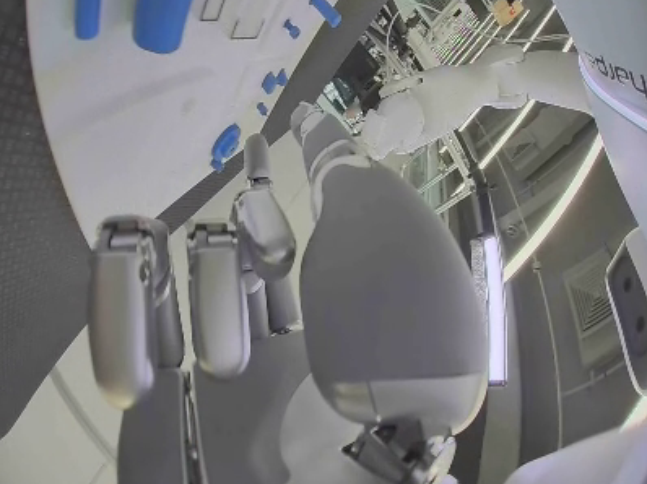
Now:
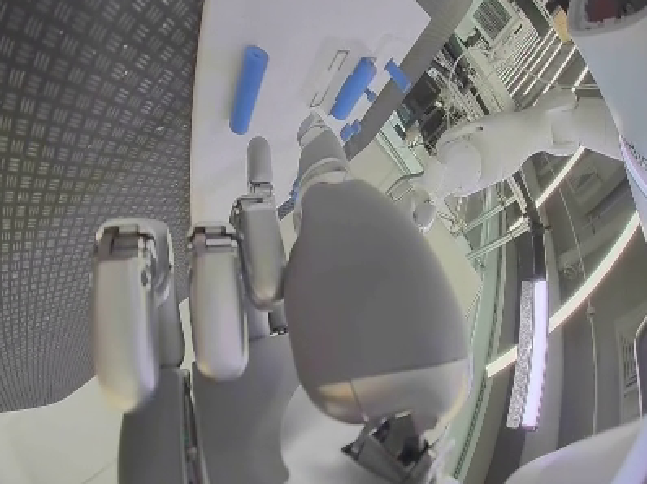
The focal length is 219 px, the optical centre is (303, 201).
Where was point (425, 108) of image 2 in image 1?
[364, 83]
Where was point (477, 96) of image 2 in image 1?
[415, 60]
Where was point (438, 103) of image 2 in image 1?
[377, 77]
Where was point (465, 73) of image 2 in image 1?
[404, 40]
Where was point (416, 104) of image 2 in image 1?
[356, 80]
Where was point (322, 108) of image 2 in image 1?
[224, 30]
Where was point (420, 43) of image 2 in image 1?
out of view
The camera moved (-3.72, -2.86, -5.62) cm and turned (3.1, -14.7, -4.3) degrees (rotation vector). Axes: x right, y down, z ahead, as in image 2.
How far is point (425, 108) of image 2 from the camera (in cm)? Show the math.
In image 1: (364, 83)
Lens distortion: too large to triangulate
Depth ≈ 153.6 cm
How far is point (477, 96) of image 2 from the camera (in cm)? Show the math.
In image 1: (415, 60)
Lens distortion: too large to triangulate
Depth ≈ 65.8 cm
